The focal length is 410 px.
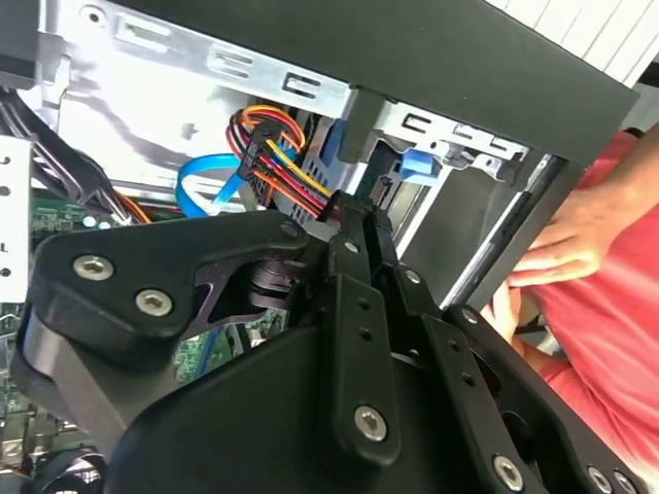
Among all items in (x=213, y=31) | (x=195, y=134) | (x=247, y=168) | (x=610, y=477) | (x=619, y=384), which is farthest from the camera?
(x=619, y=384)

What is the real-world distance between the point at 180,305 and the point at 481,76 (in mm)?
126

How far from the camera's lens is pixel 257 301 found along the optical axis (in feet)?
0.36

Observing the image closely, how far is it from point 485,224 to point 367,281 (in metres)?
0.13

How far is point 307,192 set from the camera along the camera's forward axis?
0.17 metres

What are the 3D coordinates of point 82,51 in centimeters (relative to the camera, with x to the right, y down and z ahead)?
(-14.3, -11.3, 23.7)

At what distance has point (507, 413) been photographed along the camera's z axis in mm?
97

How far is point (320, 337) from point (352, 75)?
3.21 inches

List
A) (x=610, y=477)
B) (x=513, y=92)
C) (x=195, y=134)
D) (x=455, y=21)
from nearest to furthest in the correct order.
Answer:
1. (x=610, y=477)
2. (x=455, y=21)
3. (x=513, y=92)
4. (x=195, y=134)

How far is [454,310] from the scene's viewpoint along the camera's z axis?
120mm

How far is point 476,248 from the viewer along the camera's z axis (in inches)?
8.49

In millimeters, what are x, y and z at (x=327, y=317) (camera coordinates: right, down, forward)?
(0, 15, 86)

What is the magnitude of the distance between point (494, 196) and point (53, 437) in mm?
416

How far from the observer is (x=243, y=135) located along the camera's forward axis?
188 millimetres

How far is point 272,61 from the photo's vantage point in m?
0.12

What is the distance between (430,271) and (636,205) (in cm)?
37.9

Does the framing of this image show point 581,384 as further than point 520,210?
Yes

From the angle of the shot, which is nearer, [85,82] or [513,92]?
[513,92]

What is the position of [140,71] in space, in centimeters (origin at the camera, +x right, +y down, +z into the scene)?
(-11.7, -10.9, 25.4)

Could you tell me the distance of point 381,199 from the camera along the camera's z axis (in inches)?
7.26

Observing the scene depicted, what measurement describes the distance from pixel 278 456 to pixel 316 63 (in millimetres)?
102

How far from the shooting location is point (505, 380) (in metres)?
0.10

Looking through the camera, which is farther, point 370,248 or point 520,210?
point 520,210
